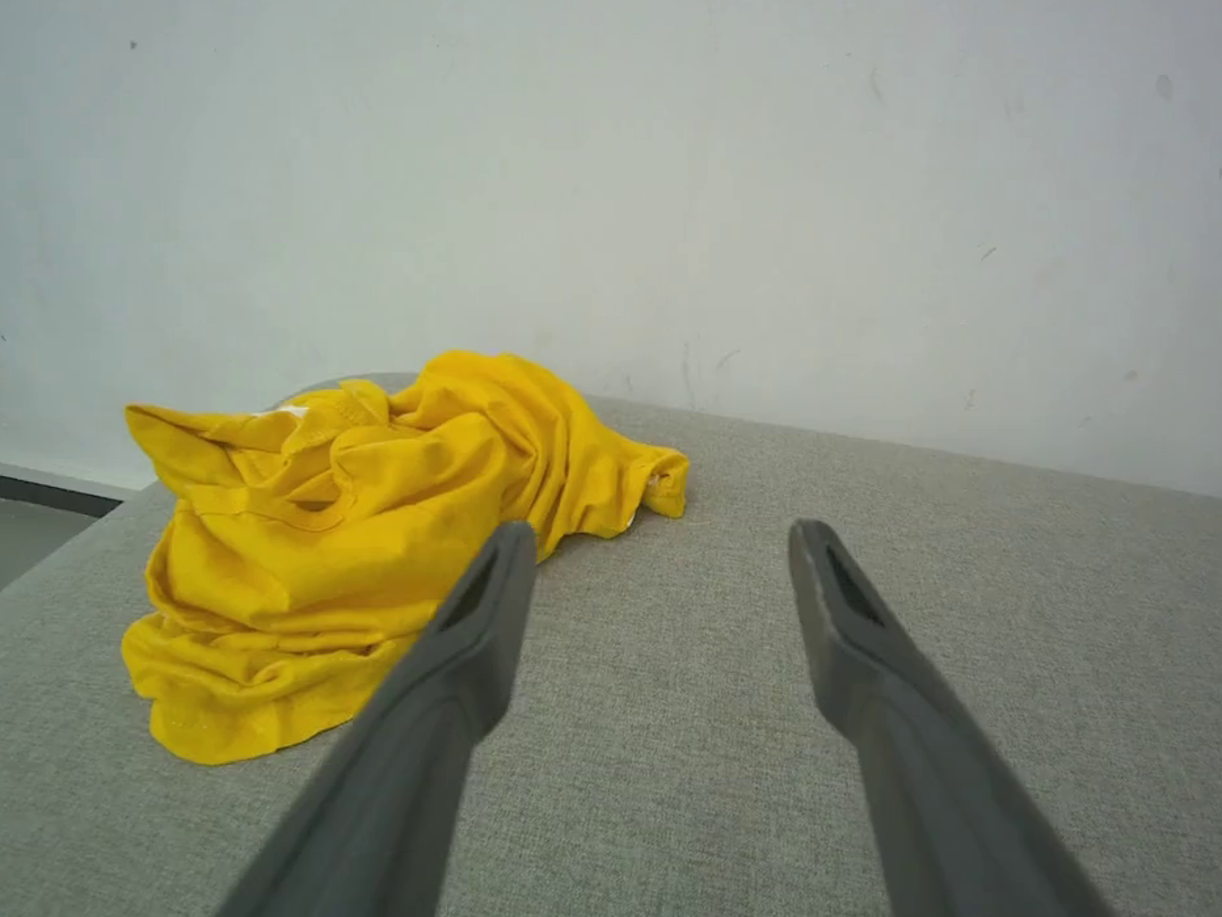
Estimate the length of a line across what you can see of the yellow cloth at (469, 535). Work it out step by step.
Physical span ≈ 22.8 cm
Edges: (148, 589), (683, 500)
Apparent span = √((683 − 148)² + (589 − 500)²) = 542 px
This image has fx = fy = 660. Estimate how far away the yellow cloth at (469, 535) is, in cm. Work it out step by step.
Depth = focal length × physical span ÷ apparent span = 660 × 22.8 ÷ 542 = 27.8 cm
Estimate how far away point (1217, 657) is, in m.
0.294
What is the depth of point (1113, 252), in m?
0.516
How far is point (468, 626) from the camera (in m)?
0.082
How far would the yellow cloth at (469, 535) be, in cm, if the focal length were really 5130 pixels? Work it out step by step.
Depth = focal length × physical span ÷ apparent span = 5130 × 22.8 ÷ 542 = 215.8 cm
